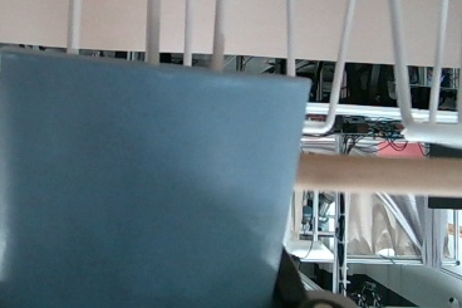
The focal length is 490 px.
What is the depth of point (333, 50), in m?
0.79
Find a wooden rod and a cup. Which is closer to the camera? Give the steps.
Wooden rod: at (432, 176), depth ≈ 17.1 cm
Cup: at (146, 215), depth ≈ 10.4 cm
Comparison: 10.4 < 17.1
Closer to the camera: cup
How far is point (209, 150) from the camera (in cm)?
10.3
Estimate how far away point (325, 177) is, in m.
0.17
